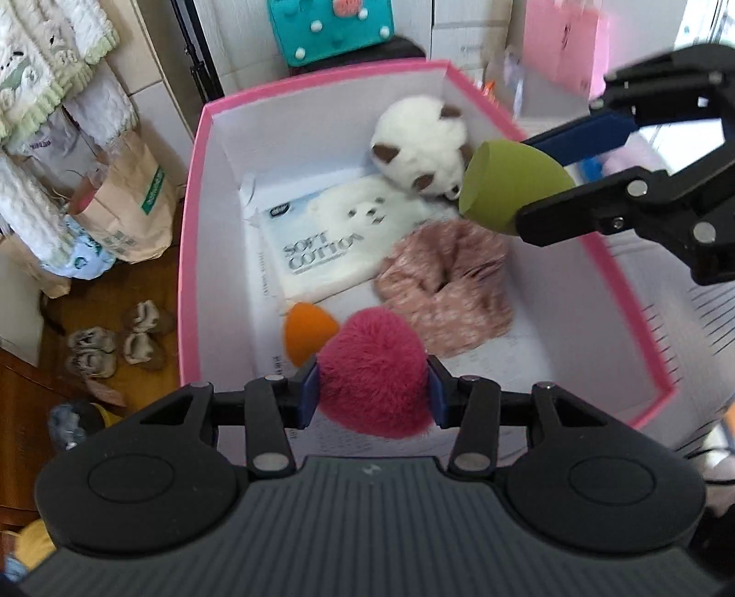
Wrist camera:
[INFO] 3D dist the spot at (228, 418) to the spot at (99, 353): 46.1 inches
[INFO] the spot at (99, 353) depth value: 34.1 inches
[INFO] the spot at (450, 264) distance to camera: 9.0 inches
